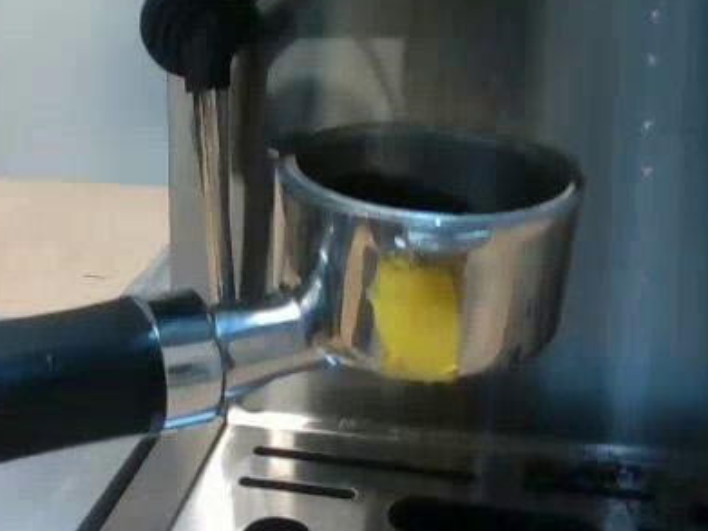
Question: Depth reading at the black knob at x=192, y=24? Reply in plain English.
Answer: Seen from the camera, the black knob at x=192, y=24 lies at a depth of 29.3 centimeters.

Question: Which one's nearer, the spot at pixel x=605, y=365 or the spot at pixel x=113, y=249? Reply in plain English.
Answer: Weighing the spot at pixel x=605, y=365 against the spot at pixel x=113, y=249 for camera distance, the nearer is the spot at pixel x=605, y=365.

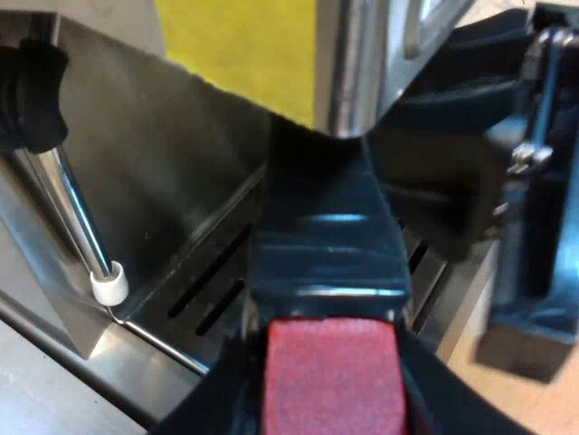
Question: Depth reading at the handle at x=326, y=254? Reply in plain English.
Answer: Seen from the camera, the handle at x=326, y=254 lies at a depth of 8.4 centimeters.

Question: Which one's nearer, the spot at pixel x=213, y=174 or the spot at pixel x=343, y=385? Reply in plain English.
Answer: Weighing the spot at pixel x=213, y=174 against the spot at pixel x=343, y=385 for camera distance, the nearer is the spot at pixel x=343, y=385.

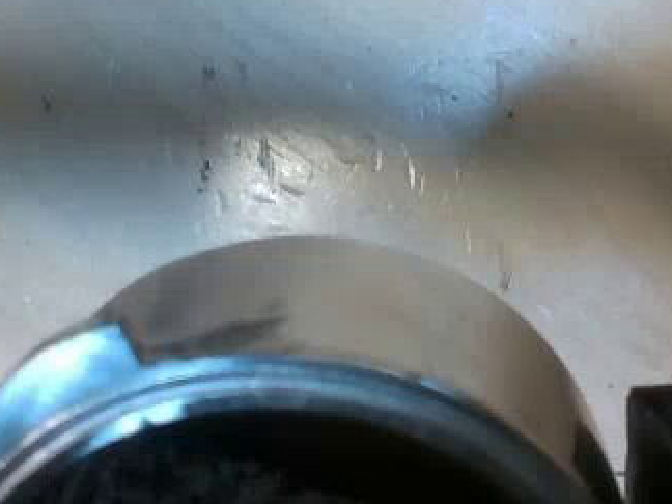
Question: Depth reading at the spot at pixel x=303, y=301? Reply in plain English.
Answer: Seen from the camera, the spot at pixel x=303, y=301 lies at a depth of 10.6 centimeters.

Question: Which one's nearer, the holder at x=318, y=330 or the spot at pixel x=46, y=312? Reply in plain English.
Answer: Weighing the holder at x=318, y=330 against the spot at pixel x=46, y=312 for camera distance, the nearer is the holder at x=318, y=330.

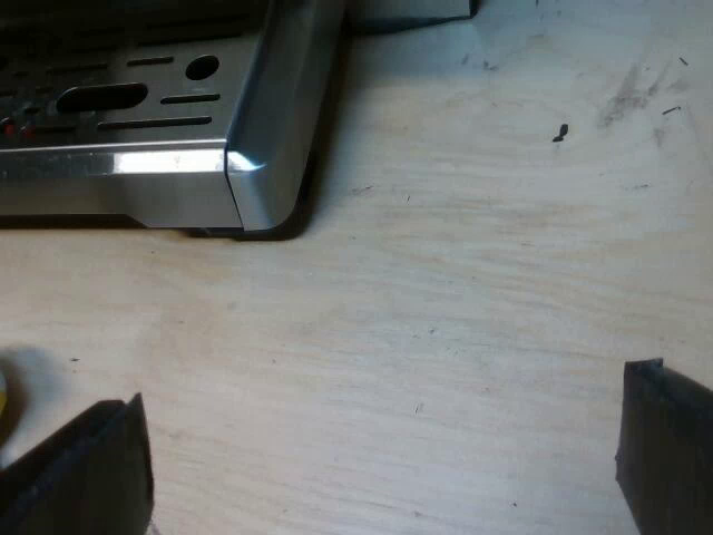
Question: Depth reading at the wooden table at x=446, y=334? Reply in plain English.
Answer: Seen from the camera, the wooden table at x=446, y=334 lies at a depth of 31.5 centimeters.

